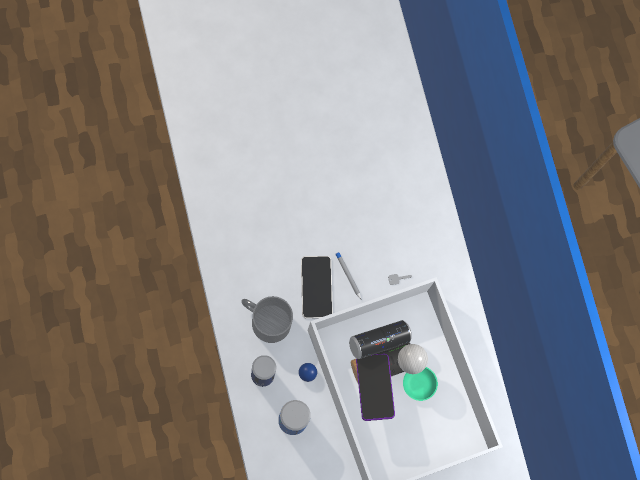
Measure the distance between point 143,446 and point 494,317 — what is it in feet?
3.493

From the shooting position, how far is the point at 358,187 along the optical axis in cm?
308.0

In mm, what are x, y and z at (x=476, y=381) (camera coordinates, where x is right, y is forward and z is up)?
(344, 2870, -311)

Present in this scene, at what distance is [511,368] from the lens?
11.907 feet

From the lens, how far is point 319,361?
2966 mm

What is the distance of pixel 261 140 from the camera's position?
3091 mm

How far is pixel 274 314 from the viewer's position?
9.816ft

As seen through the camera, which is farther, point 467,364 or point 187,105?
point 187,105

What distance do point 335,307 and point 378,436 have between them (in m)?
0.310

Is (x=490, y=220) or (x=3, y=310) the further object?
(x=3, y=310)

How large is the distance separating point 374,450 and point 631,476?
0.563m

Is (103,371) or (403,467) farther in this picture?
(103,371)

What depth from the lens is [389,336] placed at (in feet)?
9.477

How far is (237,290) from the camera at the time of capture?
3003 millimetres

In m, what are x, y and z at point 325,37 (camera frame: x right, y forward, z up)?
(0.013, 3.162, 0.490)

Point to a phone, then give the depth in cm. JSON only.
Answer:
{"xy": [316, 286], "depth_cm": 300.9}

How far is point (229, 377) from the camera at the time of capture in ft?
9.697

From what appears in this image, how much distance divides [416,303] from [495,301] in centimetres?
67.6
